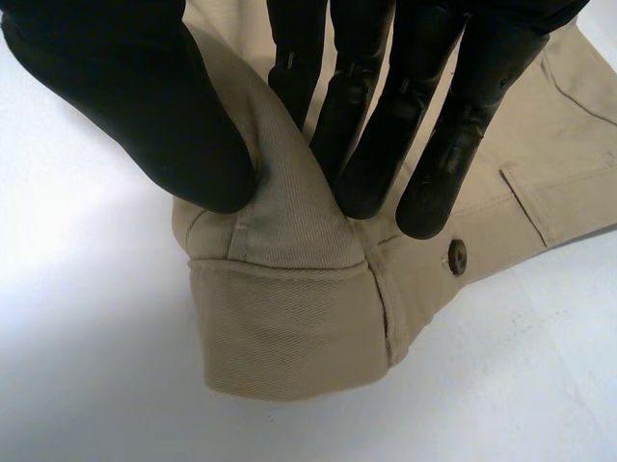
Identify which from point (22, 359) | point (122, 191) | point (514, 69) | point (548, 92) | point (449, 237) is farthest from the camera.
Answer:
point (548, 92)

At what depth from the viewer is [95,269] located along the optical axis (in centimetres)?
15.2

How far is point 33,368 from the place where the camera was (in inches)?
5.19

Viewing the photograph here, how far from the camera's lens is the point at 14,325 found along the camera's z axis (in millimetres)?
135

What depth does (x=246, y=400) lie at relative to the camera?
14.9 cm

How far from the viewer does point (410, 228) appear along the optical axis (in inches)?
4.72

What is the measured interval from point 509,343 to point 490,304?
22 millimetres

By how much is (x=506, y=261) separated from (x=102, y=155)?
0.223m

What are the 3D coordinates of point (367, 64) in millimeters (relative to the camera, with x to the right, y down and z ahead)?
(22, -58, 134)

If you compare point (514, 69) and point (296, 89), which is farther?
point (296, 89)

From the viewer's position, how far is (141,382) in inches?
5.56

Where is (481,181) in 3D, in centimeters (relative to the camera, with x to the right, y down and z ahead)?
(11.2, -2.9, 24.0)

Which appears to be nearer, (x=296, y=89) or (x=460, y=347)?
(x=296, y=89)

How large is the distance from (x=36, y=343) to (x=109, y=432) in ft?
0.136

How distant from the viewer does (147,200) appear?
17.0cm

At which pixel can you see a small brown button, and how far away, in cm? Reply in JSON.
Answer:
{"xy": [457, 256], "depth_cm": 20.5}

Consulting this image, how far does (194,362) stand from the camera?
0.491 feet

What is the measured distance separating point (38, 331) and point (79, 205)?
0.172 ft
